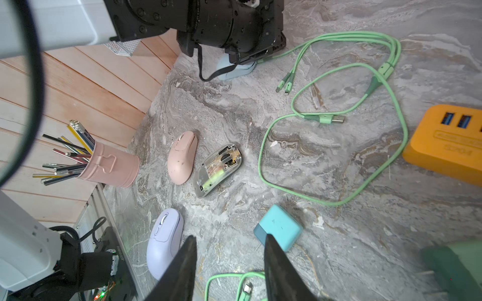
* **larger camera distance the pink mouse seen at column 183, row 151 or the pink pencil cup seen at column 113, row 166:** The pink pencil cup
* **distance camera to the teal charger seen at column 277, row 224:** 20.2 cm
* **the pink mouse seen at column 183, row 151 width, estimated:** 5.2 cm
